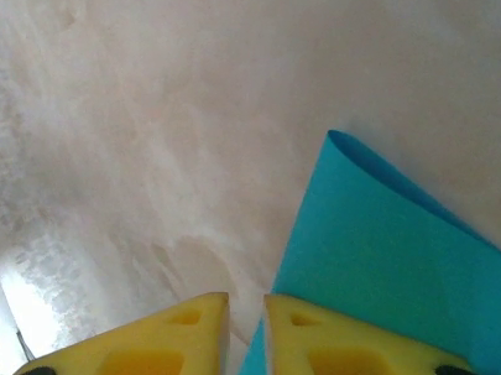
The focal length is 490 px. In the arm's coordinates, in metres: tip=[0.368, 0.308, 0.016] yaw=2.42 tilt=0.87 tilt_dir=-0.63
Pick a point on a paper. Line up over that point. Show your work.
Paper: at (377, 254)
Spot straight below the gripper: (276, 300)
Error right in the image ≈ 0.020 m
Error up in the image ≈ 0.027 m
Image right, in the arm's axes = (cos(yaw), sin(yaw)) = (cos(2.42), sin(2.42)) = (-0.751, 0.661)
Image up, in the arm's axes = (-sin(yaw), cos(yaw)) = (-0.661, -0.751)
Move = error right × image right + error up × image up = 0.020 × (-0.751, 0.661) + 0.027 × (-0.661, -0.751) = (-0.033, -0.007) m
Target = tip + move = (0.368, 0.308) + (-0.033, -0.007) = (0.335, 0.301) m
Distance to move = √((-0.033)² + (-0.007)²) = 0.034 m
Lined up to begin with (within 0.02 m)? 0.034 ≥ 0.02, so no
